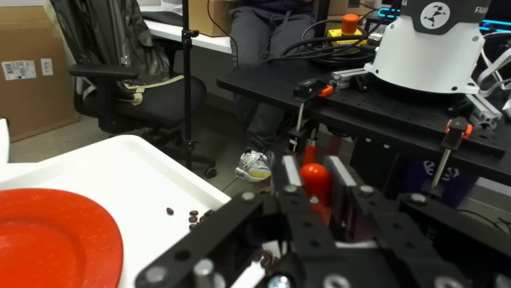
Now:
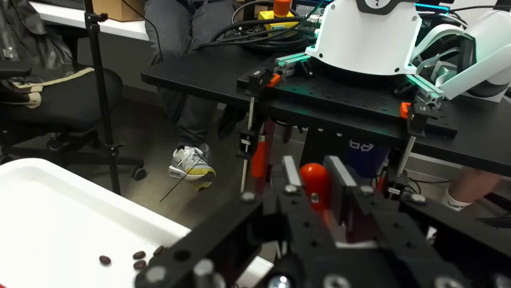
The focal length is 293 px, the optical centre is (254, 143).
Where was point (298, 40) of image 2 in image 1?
[363, 57]
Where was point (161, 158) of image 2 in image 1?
[231, 161]
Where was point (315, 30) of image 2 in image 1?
[376, 48]
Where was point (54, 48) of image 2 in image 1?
[157, 58]
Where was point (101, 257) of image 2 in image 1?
[168, 209]
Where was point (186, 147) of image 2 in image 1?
[252, 151]
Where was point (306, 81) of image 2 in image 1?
[358, 94]
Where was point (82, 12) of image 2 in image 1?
[180, 29]
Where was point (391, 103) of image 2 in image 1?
[441, 119]
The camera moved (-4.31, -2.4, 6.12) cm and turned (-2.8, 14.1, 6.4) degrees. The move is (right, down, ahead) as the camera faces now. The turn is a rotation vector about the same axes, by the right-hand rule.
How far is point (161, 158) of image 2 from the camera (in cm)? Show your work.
In image 1: (231, 161)
Lens distortion: small
Without the rotation = (231, 161) rotated by (2.8, -14.1, -6.4) degrees = (157, 154)
Shift in x = 157 - 161 = -4 px, too small to triangulate
Estimated depth ≈ 170.9 cm
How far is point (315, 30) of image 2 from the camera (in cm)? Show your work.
In image 1: (376, 48)
Lens distortion: small
Without the rotation = (376, 48) rotated by (2.8, -14.1, -6.4) degrees = (288, 30)
Shift in x = 288 - 315 = -27 px
Pixels from centre = 288 - 254 = 34 px
Depth = (focal length * move right - pixels from centre * move ahead) / shift = (293 * (-4.31) - 34 * 6.12) / (-27) = (-1262.83 - 208.08) / (-27) = -1470.91 / (-27) = 54.5 cm
